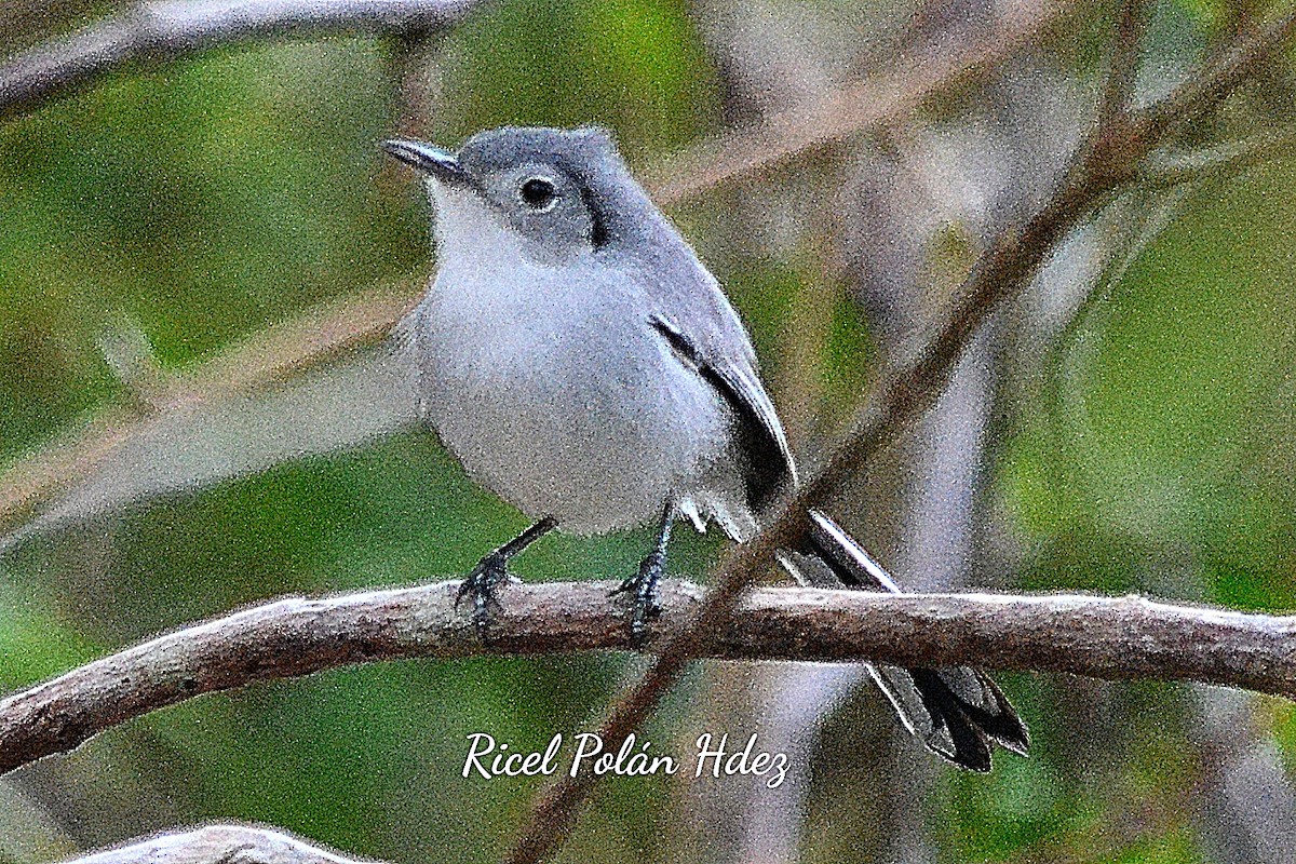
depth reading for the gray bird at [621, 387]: 286 mm.
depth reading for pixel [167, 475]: 378 mm.
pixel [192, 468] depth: 386 mm.
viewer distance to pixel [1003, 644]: 260 mm.
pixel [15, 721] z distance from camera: 275 mm.
